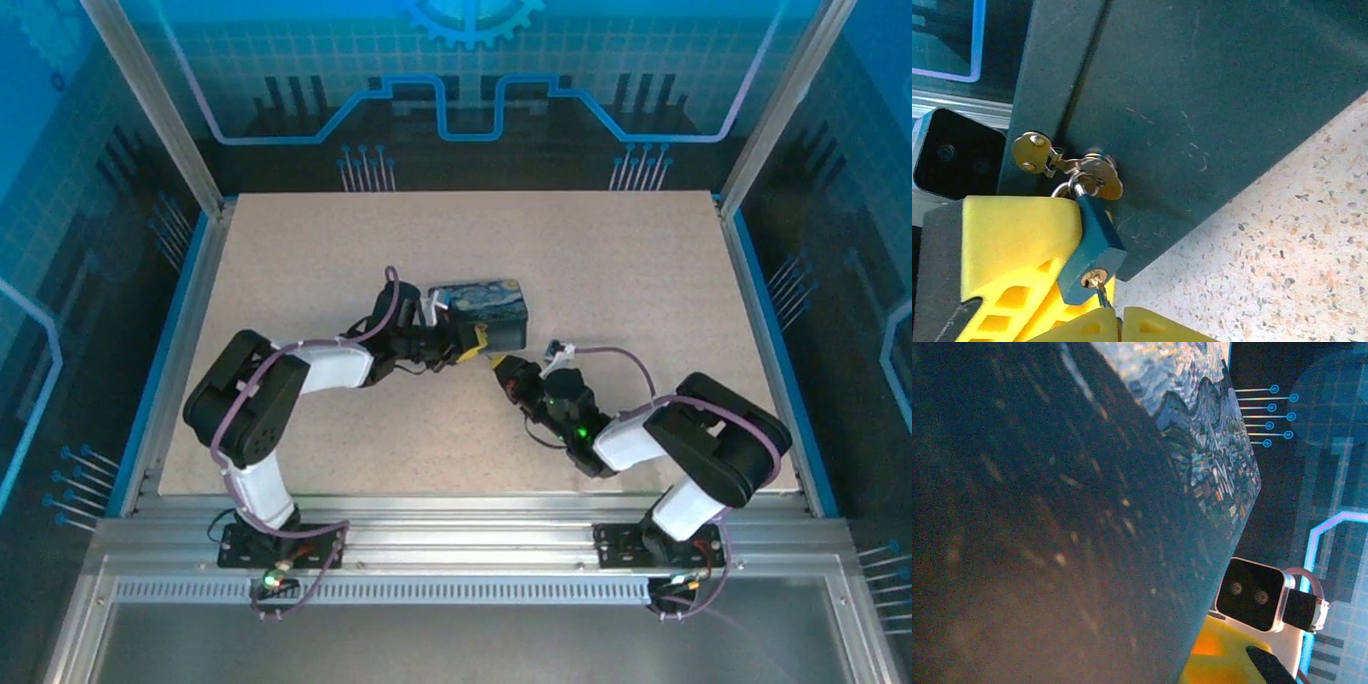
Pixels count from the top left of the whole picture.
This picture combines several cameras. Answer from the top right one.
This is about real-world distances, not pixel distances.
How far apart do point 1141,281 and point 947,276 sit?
0.652ft

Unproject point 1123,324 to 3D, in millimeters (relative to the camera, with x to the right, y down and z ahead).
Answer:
(-3, 32, 79)

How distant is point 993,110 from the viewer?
0.814 metres

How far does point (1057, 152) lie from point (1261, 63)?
0.207 ft

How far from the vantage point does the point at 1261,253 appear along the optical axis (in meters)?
0.179

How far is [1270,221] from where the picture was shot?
0.177 meters

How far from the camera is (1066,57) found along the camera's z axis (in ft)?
0.310

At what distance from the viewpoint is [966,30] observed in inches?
25.25

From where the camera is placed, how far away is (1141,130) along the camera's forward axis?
11.2 cm

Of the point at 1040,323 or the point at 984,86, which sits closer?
the point at 1040,323

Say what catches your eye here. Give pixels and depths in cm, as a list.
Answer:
- padlock (1095,242): 10.9 cm
- key (1105,293): 12.7 cm

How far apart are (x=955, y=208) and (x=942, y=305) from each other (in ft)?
0.100

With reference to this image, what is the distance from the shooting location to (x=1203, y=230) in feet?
0.740

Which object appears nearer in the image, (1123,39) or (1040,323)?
(1123,39)

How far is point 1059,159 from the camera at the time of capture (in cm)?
12.2

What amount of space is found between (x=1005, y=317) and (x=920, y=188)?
0.083m

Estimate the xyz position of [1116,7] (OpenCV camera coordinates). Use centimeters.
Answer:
(-0.5, -3.5, 8.4)

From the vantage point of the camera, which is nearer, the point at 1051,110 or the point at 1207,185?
the point at 1051,110
